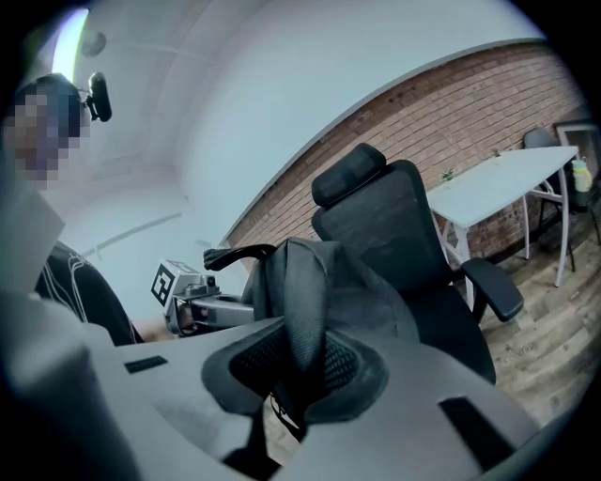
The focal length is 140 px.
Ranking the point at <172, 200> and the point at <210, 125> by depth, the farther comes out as the point at <172, 200>.
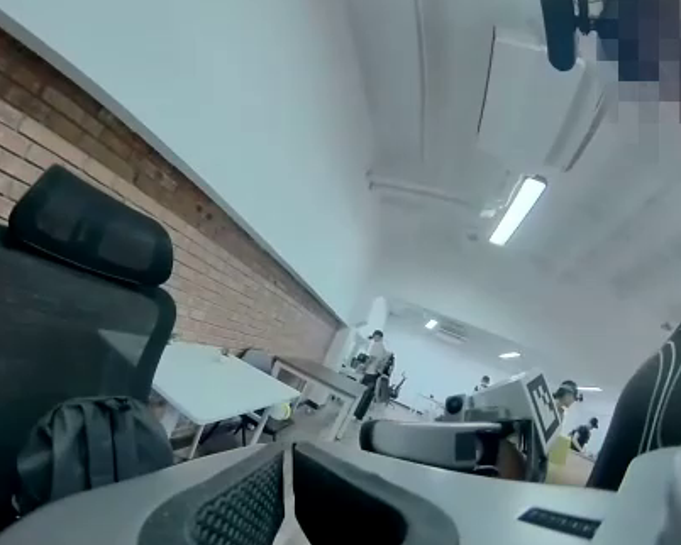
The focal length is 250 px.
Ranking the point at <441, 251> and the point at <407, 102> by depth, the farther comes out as the point at <441, 251>.
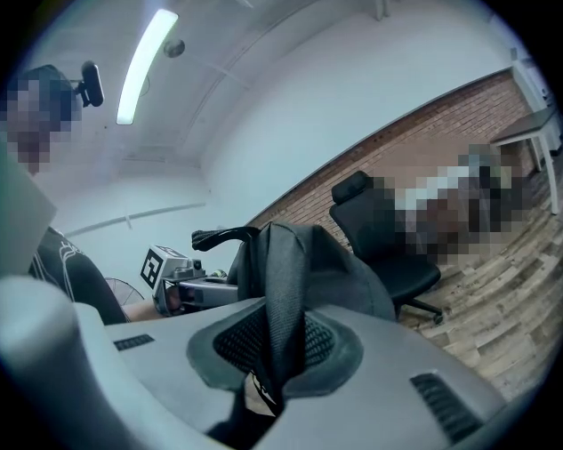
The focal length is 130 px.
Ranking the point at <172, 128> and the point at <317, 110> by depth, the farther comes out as the point at <172, 128>.
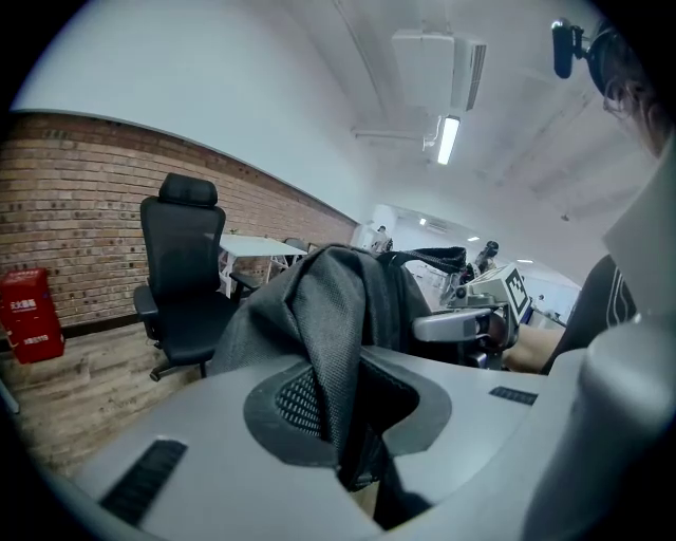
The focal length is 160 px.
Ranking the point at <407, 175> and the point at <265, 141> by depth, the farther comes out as the point at <407, 175>.
